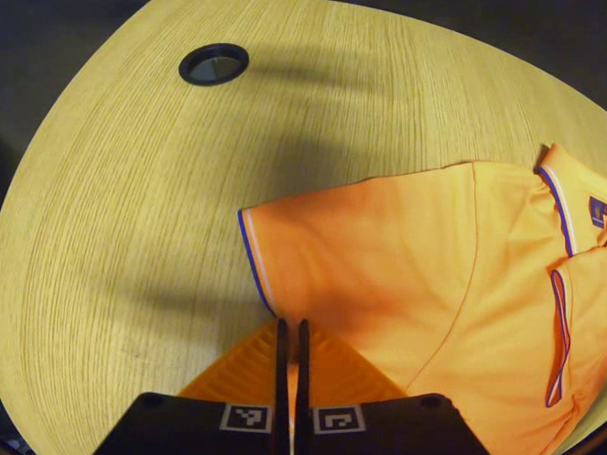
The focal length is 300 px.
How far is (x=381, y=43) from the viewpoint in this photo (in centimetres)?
22.1

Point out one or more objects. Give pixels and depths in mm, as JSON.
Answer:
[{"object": "spread sleeve", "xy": [346, 254], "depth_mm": 168}]

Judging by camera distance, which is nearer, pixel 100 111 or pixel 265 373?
pixel 265 373

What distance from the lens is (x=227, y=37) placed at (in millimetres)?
217

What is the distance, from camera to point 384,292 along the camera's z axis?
0.164 m

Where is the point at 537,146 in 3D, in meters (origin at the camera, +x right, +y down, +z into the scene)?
(0.221, -0.080, 0.198)

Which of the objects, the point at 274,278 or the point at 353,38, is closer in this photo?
the point at 274,278

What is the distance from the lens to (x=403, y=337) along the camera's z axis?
0.514 ft

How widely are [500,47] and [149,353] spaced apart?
0.492 metres

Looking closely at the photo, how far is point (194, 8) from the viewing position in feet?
0.761

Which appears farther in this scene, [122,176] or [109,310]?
[122,176]

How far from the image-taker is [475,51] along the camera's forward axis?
0.229 meters

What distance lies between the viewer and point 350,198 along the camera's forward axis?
17.7 cm

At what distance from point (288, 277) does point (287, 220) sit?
0.125 ft

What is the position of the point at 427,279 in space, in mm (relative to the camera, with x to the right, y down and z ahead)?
(76, 37, 167)

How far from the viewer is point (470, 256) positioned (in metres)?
0.171

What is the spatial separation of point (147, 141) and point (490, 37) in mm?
396

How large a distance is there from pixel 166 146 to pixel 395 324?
202 millimetres
